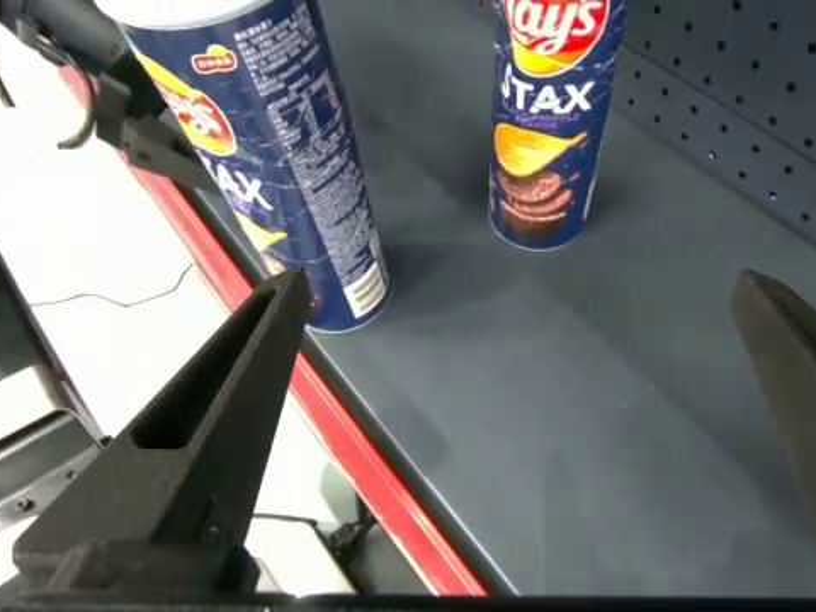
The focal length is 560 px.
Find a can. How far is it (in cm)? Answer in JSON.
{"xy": [558, 34], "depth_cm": 21.3}
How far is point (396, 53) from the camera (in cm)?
45.3
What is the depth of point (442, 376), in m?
0.31
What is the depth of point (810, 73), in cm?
30.2
